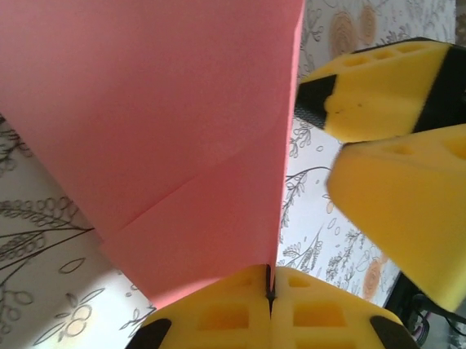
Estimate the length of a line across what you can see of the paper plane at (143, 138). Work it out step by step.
Actual size ≈ 7.0 cm
Edges: (22, 138), (288, 138)
Size in pixels = 288 − 22 = 266 px
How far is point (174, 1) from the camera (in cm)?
9.0
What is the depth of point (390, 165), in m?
0.069
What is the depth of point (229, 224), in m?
0.103
